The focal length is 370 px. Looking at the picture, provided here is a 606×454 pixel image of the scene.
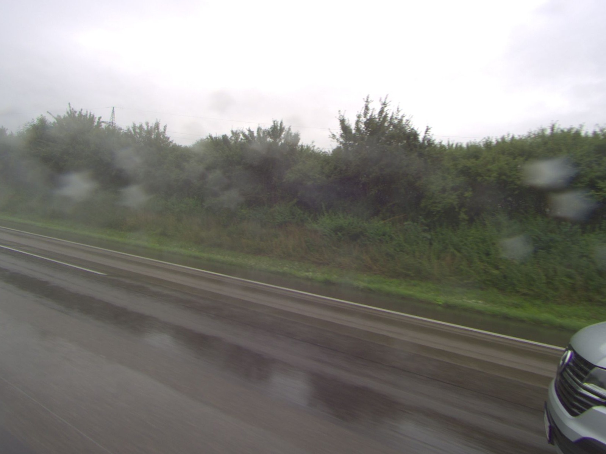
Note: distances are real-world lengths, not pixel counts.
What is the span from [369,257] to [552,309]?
23.8 feet

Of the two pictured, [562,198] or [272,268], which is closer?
[272,268]

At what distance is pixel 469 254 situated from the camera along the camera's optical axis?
15800mm

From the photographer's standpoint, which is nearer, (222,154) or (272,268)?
(272,268)

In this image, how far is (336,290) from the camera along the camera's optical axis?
17797 mm

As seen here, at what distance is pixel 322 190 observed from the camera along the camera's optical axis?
23.1 metres

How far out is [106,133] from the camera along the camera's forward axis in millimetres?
33377

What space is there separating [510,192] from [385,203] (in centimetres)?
642

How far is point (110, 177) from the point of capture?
3295 cm

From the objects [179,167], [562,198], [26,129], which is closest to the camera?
[562,198]

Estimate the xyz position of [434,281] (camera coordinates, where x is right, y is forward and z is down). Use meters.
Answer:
(5.45, 15.58, 2.18)

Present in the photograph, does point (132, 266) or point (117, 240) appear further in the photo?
point (117, 240)

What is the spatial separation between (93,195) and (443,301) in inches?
1196

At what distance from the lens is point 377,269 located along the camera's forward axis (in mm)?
17004

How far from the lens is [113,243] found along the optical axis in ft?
70.9

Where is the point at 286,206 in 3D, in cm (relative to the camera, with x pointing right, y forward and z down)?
(-101, 2260, -118)

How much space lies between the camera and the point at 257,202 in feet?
85.1

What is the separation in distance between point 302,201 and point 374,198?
4.79m

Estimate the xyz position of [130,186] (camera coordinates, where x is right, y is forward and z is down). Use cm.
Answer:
(-1377, 2961, -309)

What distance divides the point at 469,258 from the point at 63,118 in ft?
126

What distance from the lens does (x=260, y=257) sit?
1960cm

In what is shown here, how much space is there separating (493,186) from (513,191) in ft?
2.95

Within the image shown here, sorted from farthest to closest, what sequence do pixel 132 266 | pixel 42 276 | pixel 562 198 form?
pixel 562 198, pixel 132 266, pixel 42 276
